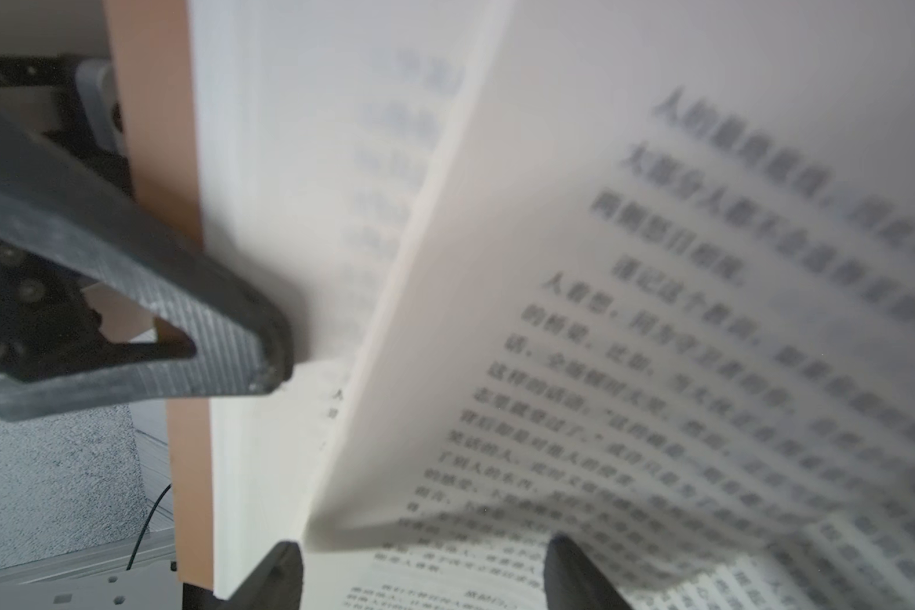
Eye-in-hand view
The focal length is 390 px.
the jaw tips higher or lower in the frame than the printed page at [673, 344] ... Lower
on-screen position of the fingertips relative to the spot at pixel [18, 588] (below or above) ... Above
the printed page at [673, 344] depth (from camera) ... 6.6 centimeters
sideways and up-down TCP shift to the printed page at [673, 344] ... Right by 4.2 centimeters / up by 5.4 centimeters
